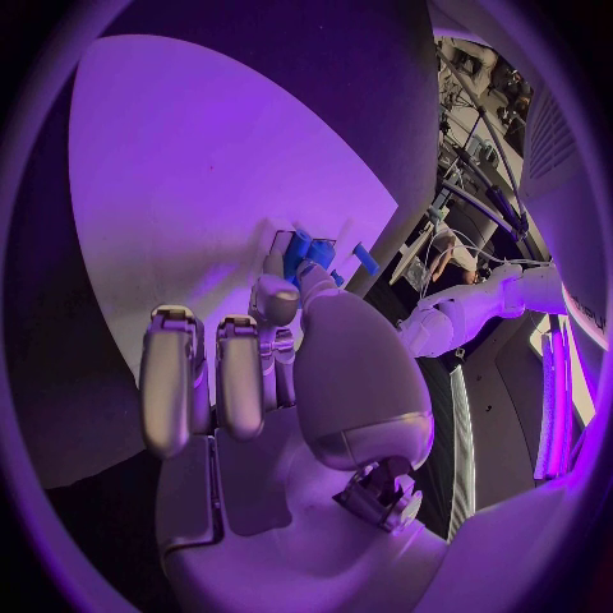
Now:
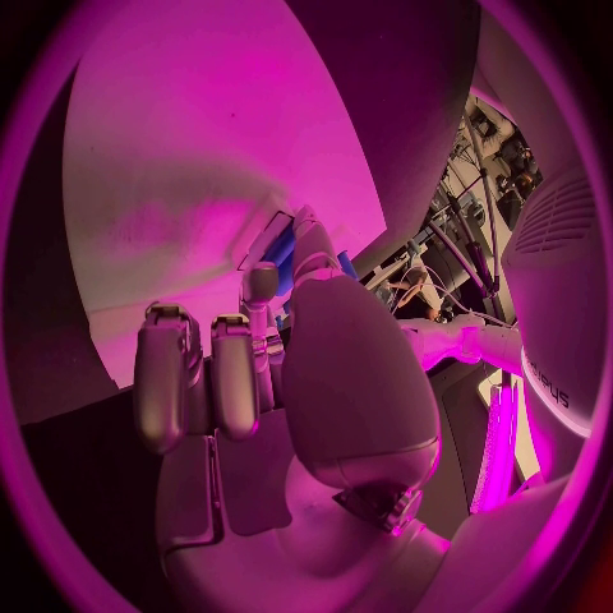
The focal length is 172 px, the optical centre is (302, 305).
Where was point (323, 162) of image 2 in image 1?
[310, 170]
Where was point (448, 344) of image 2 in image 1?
[490, 303]
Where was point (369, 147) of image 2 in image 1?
[352, 136]
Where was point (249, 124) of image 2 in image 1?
[229, 169]
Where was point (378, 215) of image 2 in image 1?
[385, 196]
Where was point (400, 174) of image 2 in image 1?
[394, 147]
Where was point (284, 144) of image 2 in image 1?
[266, 171]
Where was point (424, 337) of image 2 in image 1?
[463, 305]
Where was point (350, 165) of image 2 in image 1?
[338, 161]
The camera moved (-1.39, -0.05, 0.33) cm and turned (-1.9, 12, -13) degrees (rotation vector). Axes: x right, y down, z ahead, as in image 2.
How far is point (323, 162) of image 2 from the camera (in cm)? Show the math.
In image 1: (310, 170)
Lens distortion: too large to triangulate
Estimated depth ≈ 10.5 cm
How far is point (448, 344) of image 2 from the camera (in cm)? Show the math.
In image 1: (490, 303)
Lens distortion: too large to triangulate
Estimated depth ≈ 37.4 cm
